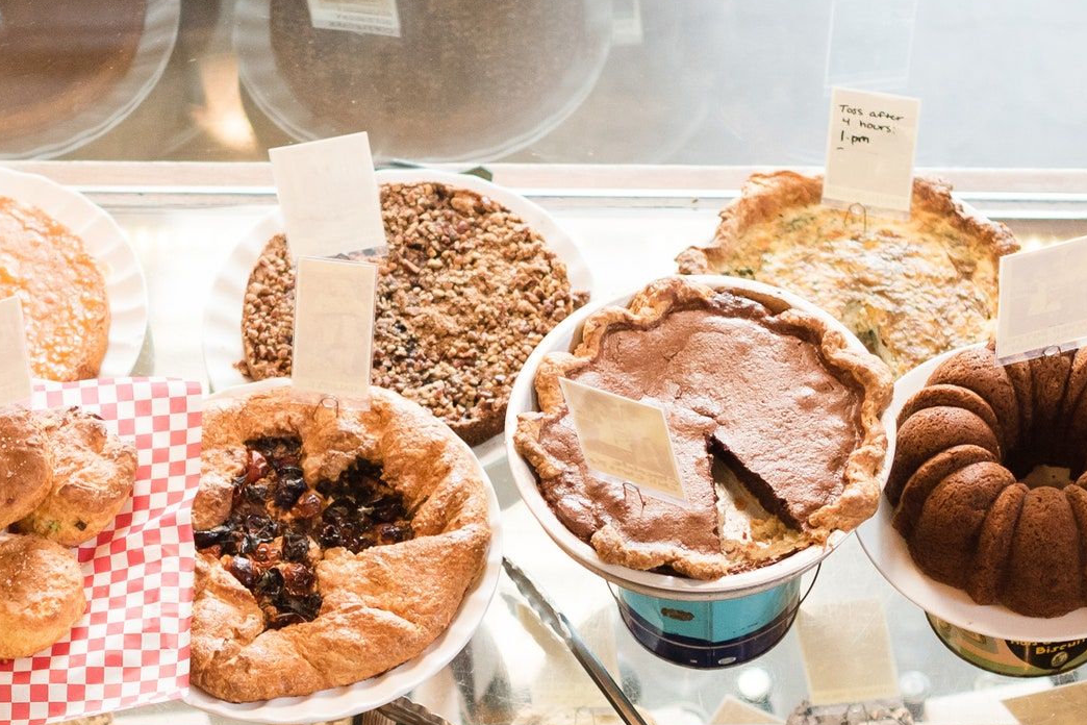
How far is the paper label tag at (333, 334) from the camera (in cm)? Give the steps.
Endpoints: (360, 261), (353, 408)
True size ≈ 16.9 cm
Size in pixels = √((360 − 353)² + (408 − 261)²) = 147 px
Focal length ≈ 2090 px
Distance = focal length × true size / size in pixels = 2090 × 16.9 / 147 = 240.3 cm
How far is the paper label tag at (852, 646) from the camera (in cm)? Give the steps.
Endpoints: (847, 600), (847, 702)
True size ≈ 12.4 cm
Size in pixels = 702 − 600 = 102 px
Distance = focal length × true size / size in pixels = 2090 × 12.4 / 102 = 254.1 cm
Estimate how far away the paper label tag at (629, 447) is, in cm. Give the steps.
Endpoints: (562, 378), (681, 500)
True size ≈ 18.7 cm
Size in pixels = √((681 − 562)² + (500 − 378)²) = 170 px
Distance = focal length × true size / size in pixels = 2090 × 18.7 / 170 = 229.9 cm
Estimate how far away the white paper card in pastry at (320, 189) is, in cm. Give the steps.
Endpoints: (317, 140), (339, 256)
True size ≈ 14.9 cm
Size in pixels = √((339 − 317)² + (256 − 140)²) = 118 px
Distance = focal length × true size / size in pixels = 2090 × 14.9 / 118 = 263.9 cm
